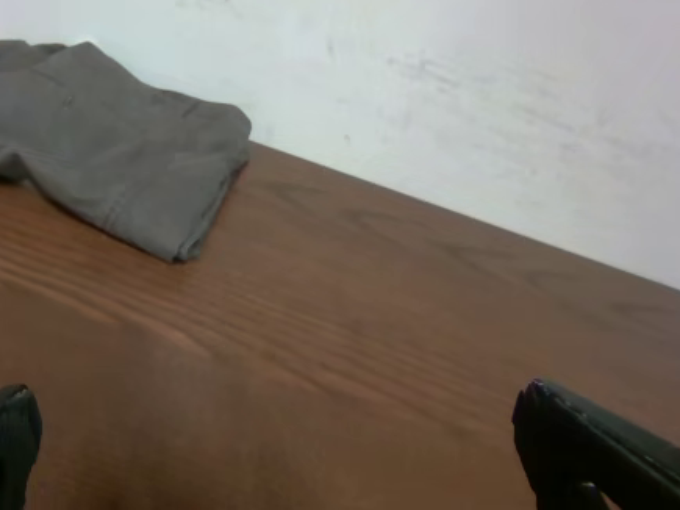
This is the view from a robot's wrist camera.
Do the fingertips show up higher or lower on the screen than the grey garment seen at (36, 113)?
lower
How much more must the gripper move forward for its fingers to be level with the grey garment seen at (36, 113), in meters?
0.355m
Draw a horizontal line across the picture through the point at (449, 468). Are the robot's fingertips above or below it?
above
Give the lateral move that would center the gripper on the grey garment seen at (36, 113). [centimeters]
left: 20.4cm
